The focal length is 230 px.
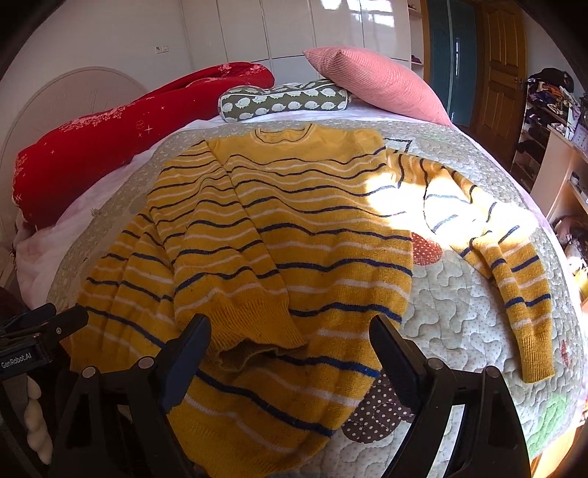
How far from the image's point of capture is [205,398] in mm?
113

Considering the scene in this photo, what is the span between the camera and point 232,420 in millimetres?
107

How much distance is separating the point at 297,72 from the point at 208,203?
2095 millimetres

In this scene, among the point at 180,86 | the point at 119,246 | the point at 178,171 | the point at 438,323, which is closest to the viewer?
the point at 438,323

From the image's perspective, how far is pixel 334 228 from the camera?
0.716 feet

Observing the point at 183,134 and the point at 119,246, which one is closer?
the point at 119,246

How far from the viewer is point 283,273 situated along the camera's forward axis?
19.5 centimetres

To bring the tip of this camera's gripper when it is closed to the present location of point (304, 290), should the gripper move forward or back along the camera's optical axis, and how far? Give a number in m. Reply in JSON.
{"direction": "forward", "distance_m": 0.052}

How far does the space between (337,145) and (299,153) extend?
0.239 ft

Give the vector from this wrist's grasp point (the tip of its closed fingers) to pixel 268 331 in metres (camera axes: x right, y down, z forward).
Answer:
(-0.015, 0.015, 0.013)

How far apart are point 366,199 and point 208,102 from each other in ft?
2.535

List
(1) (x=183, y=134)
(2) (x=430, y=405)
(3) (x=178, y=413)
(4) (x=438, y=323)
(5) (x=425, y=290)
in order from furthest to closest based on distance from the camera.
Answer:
(1) (x=183, y=134), (5) (x=425, y=290), (4) (x=438, y=323), (3) (x=178, y=413), (2) (x=430, y=405)

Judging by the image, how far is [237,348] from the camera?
125mm

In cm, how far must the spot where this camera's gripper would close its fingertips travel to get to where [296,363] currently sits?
3.6

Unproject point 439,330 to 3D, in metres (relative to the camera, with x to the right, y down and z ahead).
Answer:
(0.121, 0.063, 0.146)

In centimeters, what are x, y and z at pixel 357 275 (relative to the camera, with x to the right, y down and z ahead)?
(5.1, 1.7, 16.4)

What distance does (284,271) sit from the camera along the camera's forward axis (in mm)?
196

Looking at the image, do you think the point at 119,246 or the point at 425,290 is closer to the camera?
the point at 425,290

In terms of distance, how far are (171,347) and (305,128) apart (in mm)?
439

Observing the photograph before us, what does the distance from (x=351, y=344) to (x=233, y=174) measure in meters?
0.286

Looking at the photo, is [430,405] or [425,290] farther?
[425,290]

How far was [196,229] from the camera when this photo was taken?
0.211m

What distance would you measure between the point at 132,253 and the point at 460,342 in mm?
339

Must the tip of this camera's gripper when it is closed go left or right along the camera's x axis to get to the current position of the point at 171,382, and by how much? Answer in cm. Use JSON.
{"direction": "left", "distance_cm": 4.3}

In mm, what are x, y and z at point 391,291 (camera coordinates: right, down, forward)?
(74, 28, 151)

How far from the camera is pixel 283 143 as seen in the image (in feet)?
1.282

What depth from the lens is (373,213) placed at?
235 mm
